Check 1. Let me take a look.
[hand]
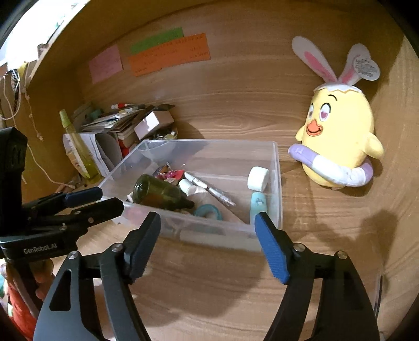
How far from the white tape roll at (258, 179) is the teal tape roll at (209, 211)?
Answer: 9.0 cm
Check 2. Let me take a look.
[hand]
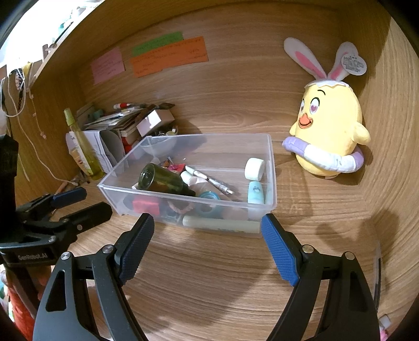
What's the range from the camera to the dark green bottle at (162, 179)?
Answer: 20.5 cm
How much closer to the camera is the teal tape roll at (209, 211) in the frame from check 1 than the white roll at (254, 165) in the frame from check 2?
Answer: 4.2 cm
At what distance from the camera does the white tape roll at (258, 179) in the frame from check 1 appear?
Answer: 24.0 cm
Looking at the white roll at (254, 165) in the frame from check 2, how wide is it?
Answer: 3.3 cm
